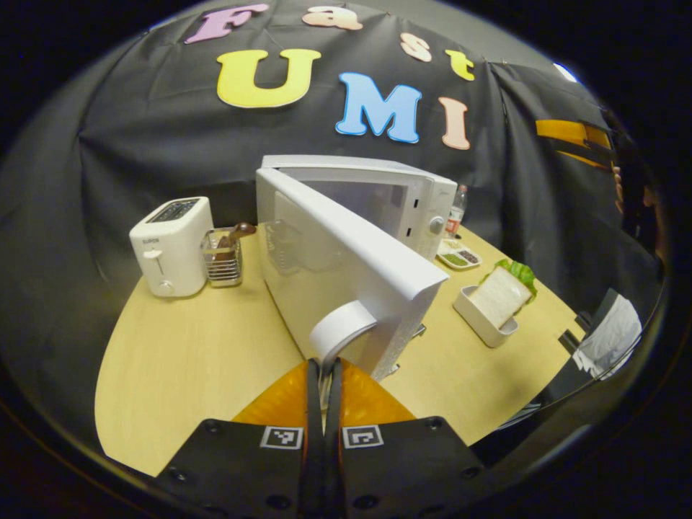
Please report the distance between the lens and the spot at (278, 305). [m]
Estimated at 0.389 metres.

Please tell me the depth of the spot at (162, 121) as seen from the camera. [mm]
Depth: 400 millimetres.

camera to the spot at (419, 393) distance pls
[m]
0.289 metres.

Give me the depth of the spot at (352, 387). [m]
0.103 metres or so.

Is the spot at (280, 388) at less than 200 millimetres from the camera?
Yes.

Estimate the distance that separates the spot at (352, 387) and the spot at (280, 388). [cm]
Just about 3.7 centimetres.

